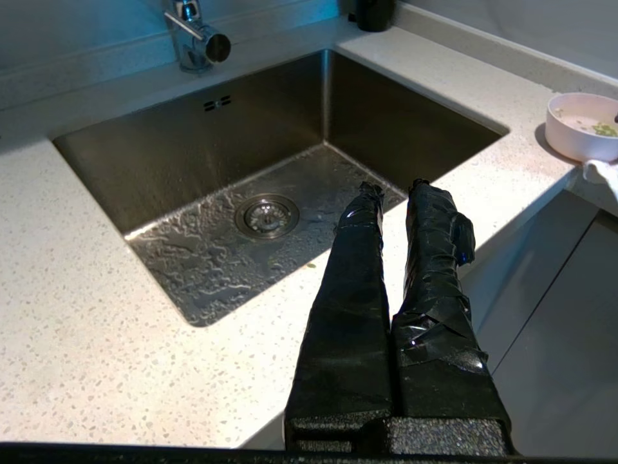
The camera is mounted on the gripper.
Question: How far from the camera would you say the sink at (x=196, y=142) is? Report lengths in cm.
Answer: 71.6 cm, roughly.

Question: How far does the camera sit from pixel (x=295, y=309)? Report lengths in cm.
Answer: Looks like 36.4 cm.

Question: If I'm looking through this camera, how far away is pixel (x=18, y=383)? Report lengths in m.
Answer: About 0.323 m from the camera.

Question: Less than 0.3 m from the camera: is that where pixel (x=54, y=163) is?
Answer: No

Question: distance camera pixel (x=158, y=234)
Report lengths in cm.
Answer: Its depth is about 73.2 cm.

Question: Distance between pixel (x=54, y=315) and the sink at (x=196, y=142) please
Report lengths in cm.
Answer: About 41.5 cm apart.

